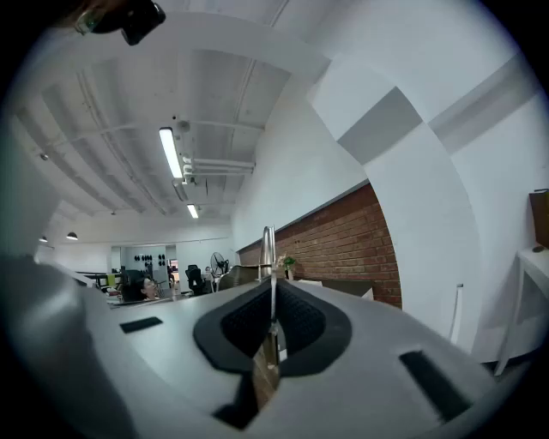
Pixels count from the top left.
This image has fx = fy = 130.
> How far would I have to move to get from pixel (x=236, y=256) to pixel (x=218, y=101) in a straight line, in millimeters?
Approx. 5306 millimeters
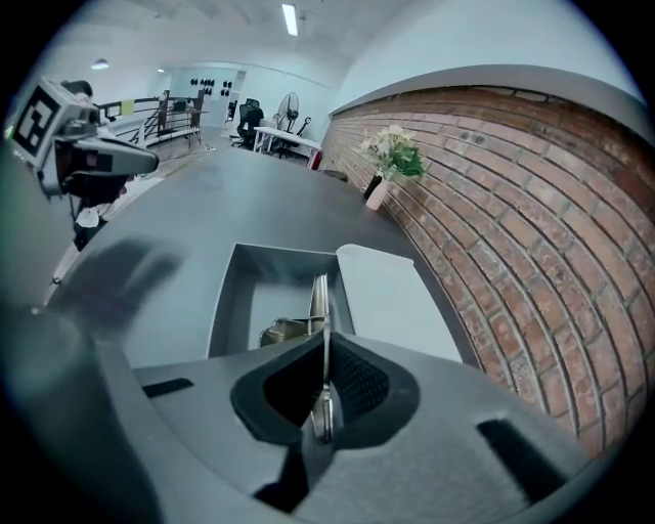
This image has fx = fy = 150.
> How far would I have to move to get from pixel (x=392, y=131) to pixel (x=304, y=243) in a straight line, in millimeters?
Approx. 482 millimeters
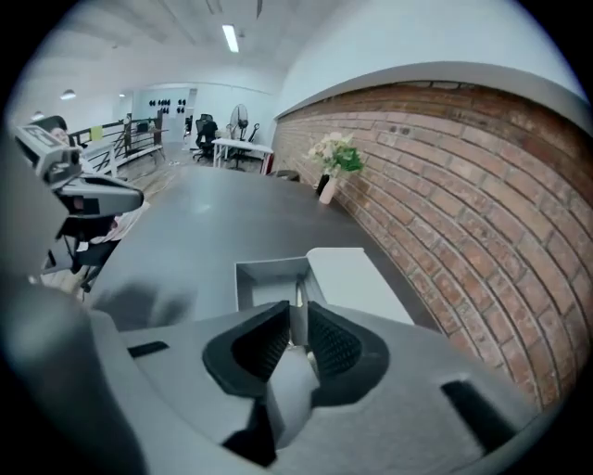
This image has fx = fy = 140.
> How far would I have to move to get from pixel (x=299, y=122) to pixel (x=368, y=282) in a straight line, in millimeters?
Approx. 2110 millimeters
